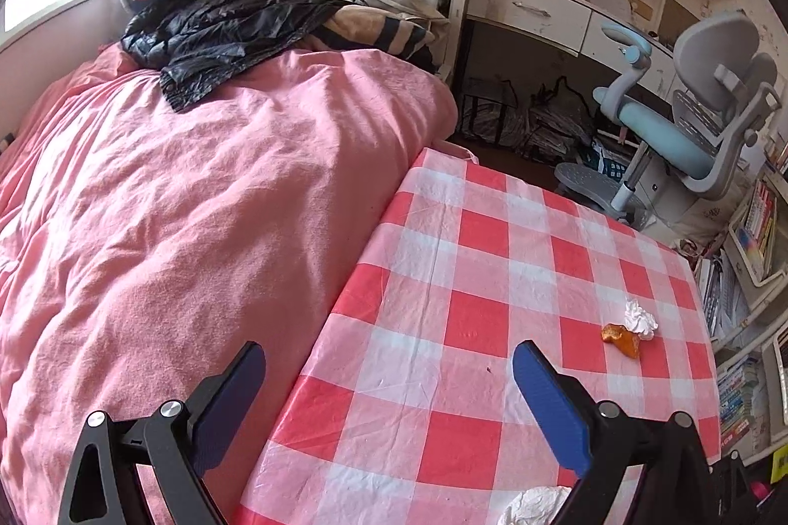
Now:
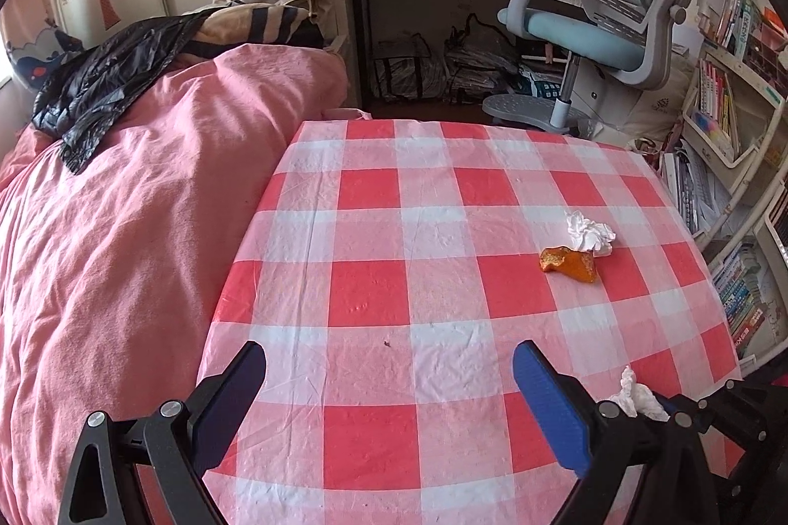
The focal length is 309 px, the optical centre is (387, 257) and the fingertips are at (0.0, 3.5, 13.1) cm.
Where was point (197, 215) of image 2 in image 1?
[332, 207]
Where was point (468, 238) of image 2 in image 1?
[555, 299]
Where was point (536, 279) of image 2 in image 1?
[597, 345]
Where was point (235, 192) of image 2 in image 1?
[364, 195]
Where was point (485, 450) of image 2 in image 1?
[543, 466]
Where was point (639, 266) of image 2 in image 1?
[667, 354]
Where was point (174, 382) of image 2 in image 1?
[284, 360]
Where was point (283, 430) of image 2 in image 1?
[391, 425]
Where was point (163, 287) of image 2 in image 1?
[289, 265]
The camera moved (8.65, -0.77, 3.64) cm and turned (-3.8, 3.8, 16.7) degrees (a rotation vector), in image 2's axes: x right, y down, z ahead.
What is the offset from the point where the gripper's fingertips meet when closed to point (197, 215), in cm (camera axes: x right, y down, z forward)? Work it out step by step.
In image 1: (332, 207)
Lens distortion: too large to triangulate
Estimated depth ≈ 23.3 cm
Right of the camera ≈ -16.8 cm
Down from the camera ≈ -3.7 cm
Offset = (right, down, depth) − fingertips = (-16.8, -3.7, 23.3) − (0.0, 3.5, 13.1) = (-16.8, -7.2, 10.2) cm
Between the fingers? no
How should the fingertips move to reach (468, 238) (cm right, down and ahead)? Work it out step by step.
In image 1: (555, 299)
Lens distortion: too large to triangulate
Estimated depth ≈ 25.1 cm
Right of the camera ≈ 6.8 cm
Down from the camera ≈ -1.6 cm
Offset = (right, down, depth) − fingertips = (6.8, -1.6, 25.1) − (0.0, 3.5, 13.1) = (6.8, -5.1, 12.0) cm
Between the fingers? no
